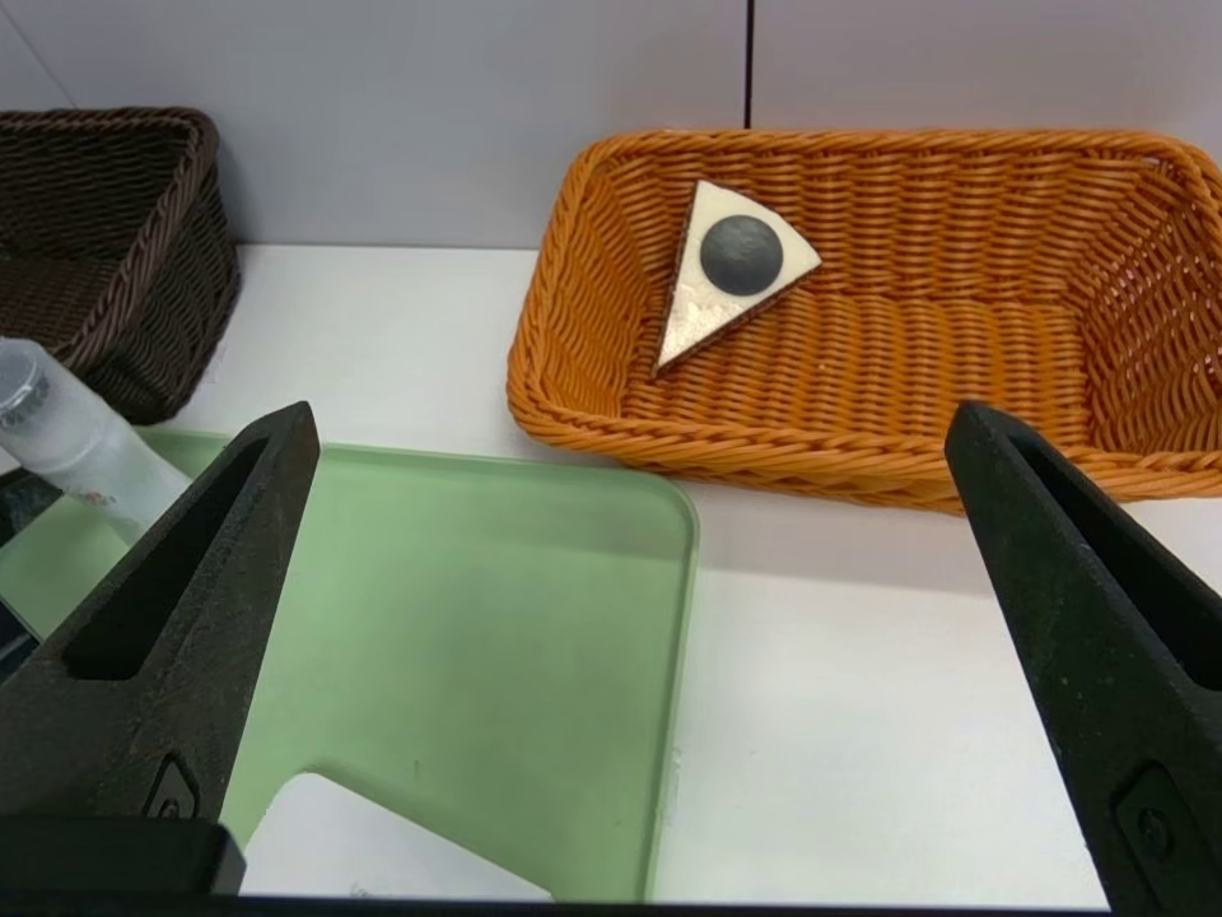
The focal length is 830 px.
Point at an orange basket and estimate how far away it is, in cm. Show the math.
Pixel: (1035, 282)
Edges: (903, 133), (904, 505)
Apparent size = sqrt((904 - 903)**2 + (505 - 133)**2) = 372 px
Real size ~ 18.1 cm
Distance = focal length * real size / apparent size = 830 * 18.1 / 372 = 40.4 cm
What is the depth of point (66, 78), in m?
0.485
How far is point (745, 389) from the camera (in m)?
0.428
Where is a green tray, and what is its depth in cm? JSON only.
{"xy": [475, 660], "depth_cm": 38.2}
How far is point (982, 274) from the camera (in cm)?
43.0
